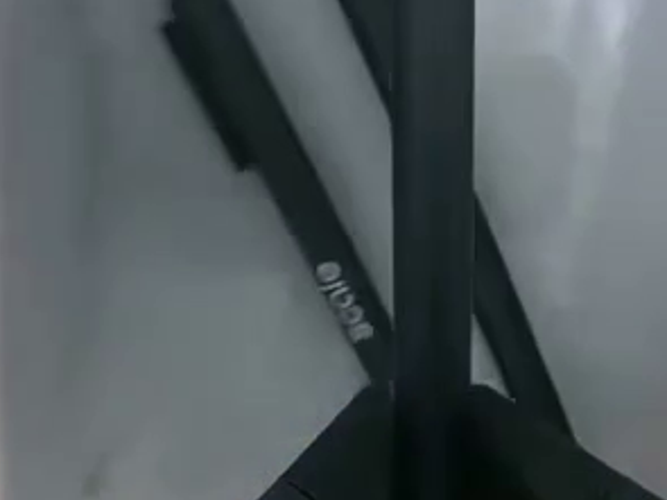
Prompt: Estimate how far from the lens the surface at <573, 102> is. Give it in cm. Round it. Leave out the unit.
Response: 14

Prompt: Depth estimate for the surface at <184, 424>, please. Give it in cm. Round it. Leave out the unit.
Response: 16

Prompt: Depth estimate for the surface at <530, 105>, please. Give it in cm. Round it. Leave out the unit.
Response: 14

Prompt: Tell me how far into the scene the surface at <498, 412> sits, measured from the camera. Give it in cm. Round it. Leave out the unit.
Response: 9

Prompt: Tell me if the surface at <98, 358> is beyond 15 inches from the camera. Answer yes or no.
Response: No

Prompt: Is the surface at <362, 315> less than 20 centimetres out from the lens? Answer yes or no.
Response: Yes

